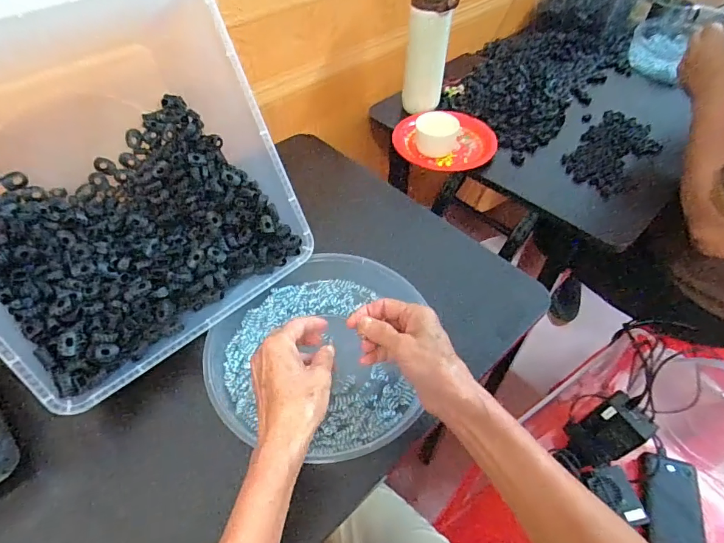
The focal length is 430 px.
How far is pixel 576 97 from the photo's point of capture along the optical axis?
82.8 cm

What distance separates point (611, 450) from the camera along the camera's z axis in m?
0.65

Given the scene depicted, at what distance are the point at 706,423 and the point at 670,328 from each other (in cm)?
22.1

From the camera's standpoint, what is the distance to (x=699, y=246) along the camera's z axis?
0.62 meters

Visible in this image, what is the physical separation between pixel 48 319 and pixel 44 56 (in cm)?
27.0

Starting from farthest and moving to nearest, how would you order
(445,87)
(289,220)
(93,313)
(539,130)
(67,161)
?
(445,87), (539,130), (67,161), (289,220), (93,313)

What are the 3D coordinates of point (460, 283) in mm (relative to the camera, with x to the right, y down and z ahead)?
(147, 18, 644)

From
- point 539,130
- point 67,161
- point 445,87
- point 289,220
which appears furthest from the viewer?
point 445,87

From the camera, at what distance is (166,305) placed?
0.46 metres

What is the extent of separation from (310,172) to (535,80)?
1.527 ft

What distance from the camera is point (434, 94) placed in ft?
2.50

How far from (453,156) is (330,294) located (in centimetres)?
35.3

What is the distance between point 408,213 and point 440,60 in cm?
26.4

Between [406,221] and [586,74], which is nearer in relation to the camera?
[406,221]

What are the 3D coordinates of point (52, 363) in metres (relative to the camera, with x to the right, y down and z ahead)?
(-0.278, 0.083, 0.387)

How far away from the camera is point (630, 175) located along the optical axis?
67.1 centimetres

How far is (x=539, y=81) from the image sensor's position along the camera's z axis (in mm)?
826

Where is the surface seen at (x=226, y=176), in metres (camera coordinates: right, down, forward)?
(-0.159, -0.110, 0.504)

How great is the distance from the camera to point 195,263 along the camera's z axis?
0.49 metres

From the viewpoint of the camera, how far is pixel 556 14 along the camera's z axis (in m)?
0.97

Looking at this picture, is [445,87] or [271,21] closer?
[271,21]

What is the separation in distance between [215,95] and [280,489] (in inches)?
15.73
